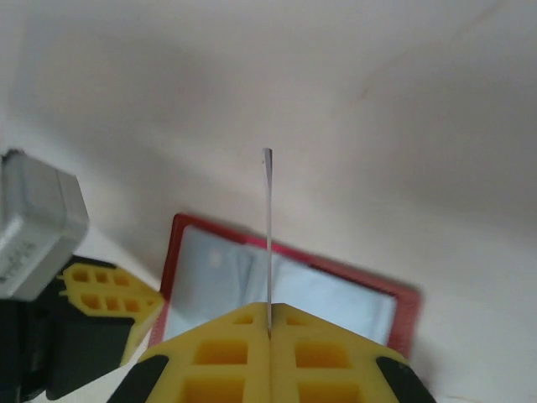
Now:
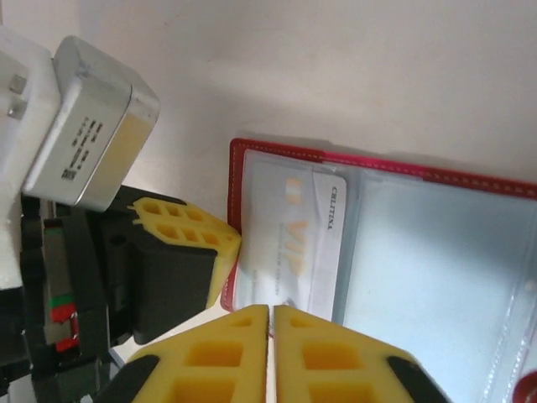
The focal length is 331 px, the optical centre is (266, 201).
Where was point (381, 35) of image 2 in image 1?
[292, 163]
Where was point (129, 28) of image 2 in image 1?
[89, 96]
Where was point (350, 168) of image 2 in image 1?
[264, 251]
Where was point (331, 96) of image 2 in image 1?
[255, 196]
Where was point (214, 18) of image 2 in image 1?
[170, 113]
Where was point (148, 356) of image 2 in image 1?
on the gripper
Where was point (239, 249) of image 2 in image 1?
[171, 304]
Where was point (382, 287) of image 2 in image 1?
hidden
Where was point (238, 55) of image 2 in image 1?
[187, 148]
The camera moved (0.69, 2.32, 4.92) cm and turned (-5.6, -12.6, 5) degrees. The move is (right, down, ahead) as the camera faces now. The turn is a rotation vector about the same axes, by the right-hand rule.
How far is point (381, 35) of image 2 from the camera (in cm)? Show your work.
Match in image 1: (292, 163)
Lens distortion: small
Corrected for the turn = (292, 163) rotated by (5.6, 12.6, -5) degrees = (364, 122)
Shift in y = 122 - 35 = 87 px
Pixels from centre = 122 - 201 = -79 px
Depth = (focal length · move down - pixels from centre · move ahead) / shift = (331 · 2.32 - (-79) · 4.92) / 87 = (767.92 - (-388.68)) / 87 = 1156.6 / 87 = 13.3 cm
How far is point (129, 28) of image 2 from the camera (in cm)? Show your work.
Match in image 1: (89, 96)
Lens distortion: small
Corrected for the turn = (89, 96) rotated by (5.6, 12.6, -5) degrees = (161, 82)
Shift in y = 82 - 28 = 54 px
Pixels from centre = 82 - 201 = -119 px
Depth = (focal length · move down - pixels from centre · move ahead) / shift = (331 · 2.32 - (-119) · 4.92) / 54 = (767.92 - (-585.48)) / 54 = 1353.4 / 54 = 25.1 cm
